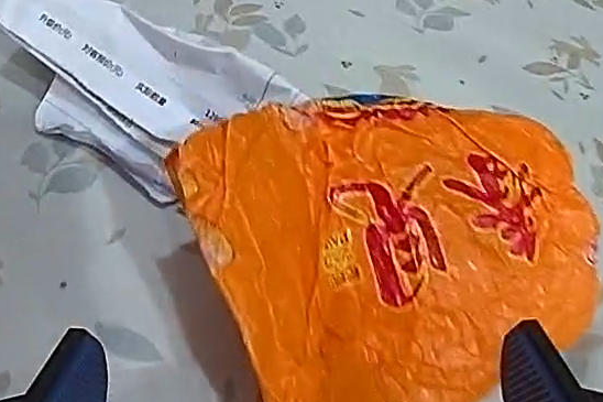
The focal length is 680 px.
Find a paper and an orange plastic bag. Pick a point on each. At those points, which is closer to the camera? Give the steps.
Paper: at (134, 85), depth: about 20.3 cm
Orange plastic bag: at (373, 243), depth: about 16.6 cm
Compare the depths: 16.6 < 20.3
Closer to the camera: orange plastic bag
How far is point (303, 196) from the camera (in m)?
0.16
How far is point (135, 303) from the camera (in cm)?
17.9
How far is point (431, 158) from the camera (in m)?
0.18
